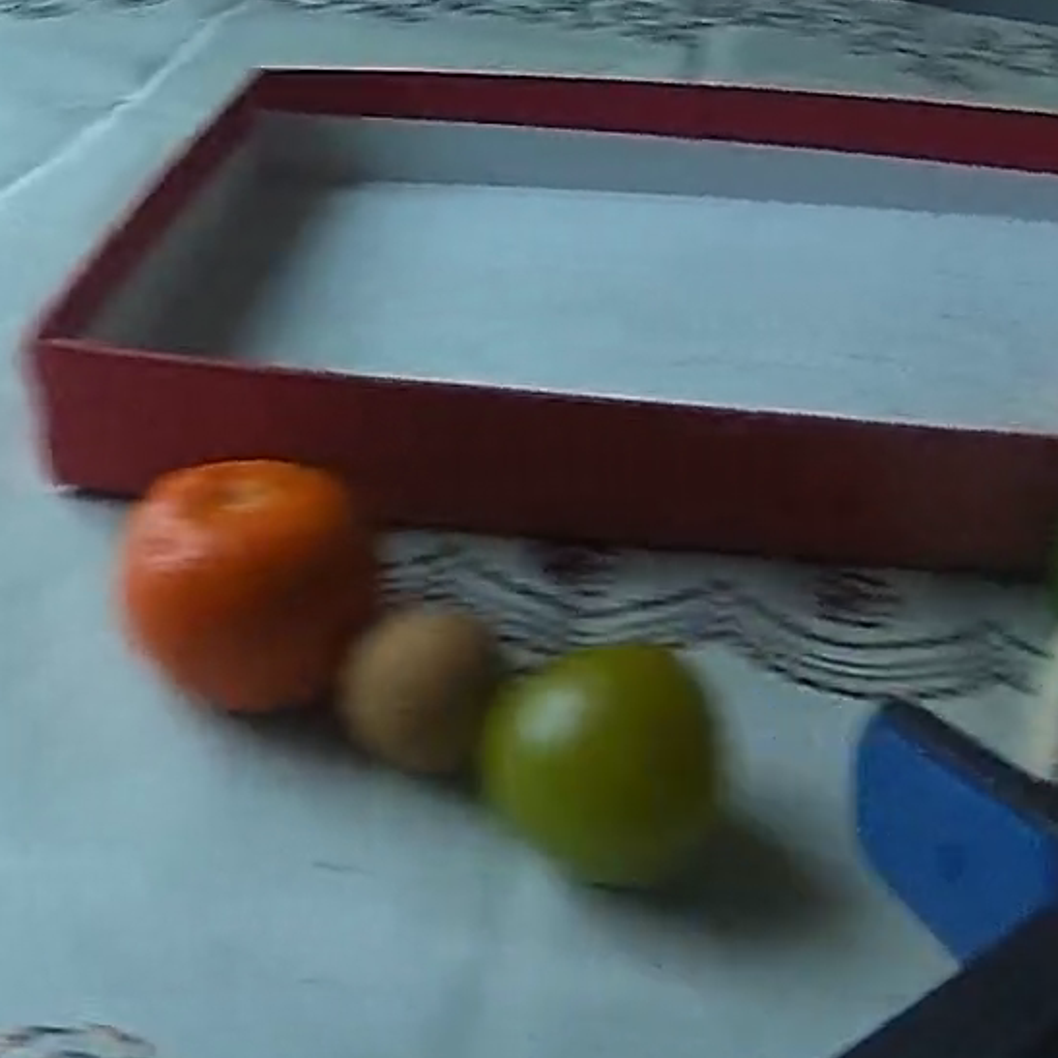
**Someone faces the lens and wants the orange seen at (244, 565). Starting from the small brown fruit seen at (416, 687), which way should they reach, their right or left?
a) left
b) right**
b

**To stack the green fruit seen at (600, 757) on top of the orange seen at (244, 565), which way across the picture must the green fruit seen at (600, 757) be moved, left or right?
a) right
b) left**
b

